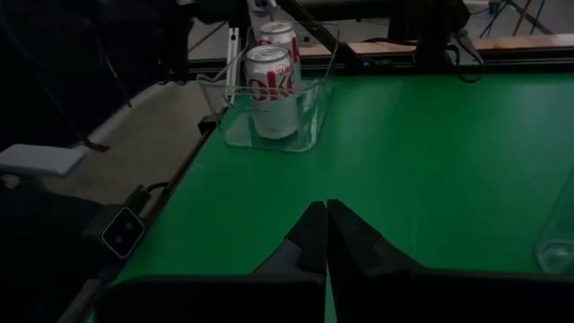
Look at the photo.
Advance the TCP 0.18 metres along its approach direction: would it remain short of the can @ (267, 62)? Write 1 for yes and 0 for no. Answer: 1
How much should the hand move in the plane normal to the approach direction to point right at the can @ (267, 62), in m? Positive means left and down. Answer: (+0.039, -0.046)
